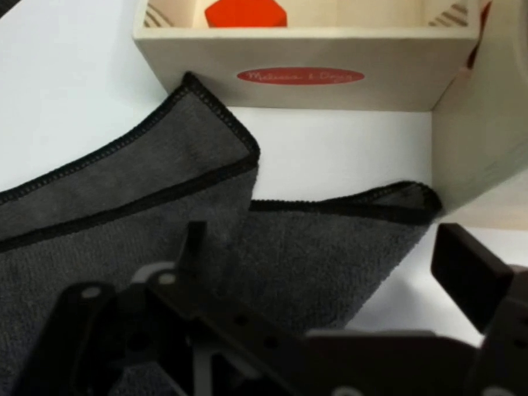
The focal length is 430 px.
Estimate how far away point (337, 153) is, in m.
0.21
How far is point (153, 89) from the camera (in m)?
0.23
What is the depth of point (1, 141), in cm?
24.0
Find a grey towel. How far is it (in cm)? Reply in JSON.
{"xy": [104, 251], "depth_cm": 19.8}
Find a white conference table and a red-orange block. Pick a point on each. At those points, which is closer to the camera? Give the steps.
White conference table: pixel (38, 112), depth ≈ 24.1 cm
Red-orange block: pixel (247, 7), depth ≈ 20.1 cm
Comparison: 20.1 < 24.1
Answer: red-orange block
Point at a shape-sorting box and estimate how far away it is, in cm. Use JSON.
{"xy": [496, 147], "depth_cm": 13.5}
